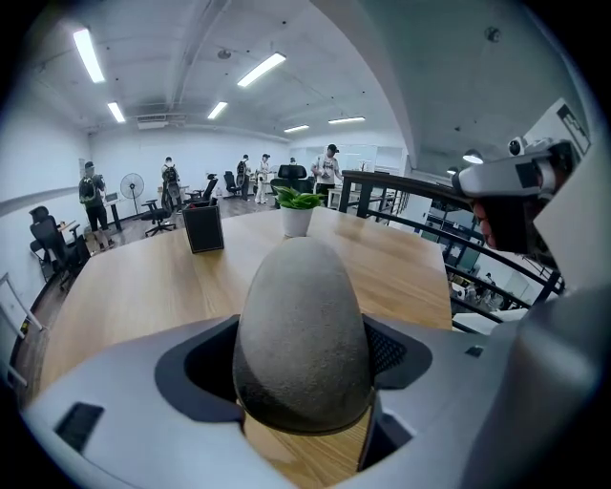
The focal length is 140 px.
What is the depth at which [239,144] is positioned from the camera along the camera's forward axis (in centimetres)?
445.9

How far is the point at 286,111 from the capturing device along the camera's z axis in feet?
13.330

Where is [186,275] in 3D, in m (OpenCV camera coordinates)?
(-0.246, 0.069, 0.252)

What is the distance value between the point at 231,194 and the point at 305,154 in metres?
3.321

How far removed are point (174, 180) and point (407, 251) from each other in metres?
4.538

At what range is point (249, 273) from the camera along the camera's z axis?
285 millimetres

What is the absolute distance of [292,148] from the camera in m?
5.294

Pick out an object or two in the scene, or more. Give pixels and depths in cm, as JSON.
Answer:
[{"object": "black box", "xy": [202, 226], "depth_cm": 31.3}, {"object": "potted plant", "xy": [299, 211], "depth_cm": 40.9}, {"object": "black railing", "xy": [412, 183], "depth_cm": 63.2}]

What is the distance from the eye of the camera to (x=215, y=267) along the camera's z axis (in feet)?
0.948

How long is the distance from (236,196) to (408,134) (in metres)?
5.693

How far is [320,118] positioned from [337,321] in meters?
6.269

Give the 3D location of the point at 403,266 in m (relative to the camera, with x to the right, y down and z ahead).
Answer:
(0.276, 0.065, 0.345)

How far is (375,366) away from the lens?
0.199ft

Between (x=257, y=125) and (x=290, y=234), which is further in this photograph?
(x=257, y=125)

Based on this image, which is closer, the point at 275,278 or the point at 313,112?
the point at 275,278

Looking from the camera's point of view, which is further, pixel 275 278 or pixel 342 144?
pixel 342 144

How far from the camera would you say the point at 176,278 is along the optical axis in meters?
0.239

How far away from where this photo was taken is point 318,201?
0.426 m
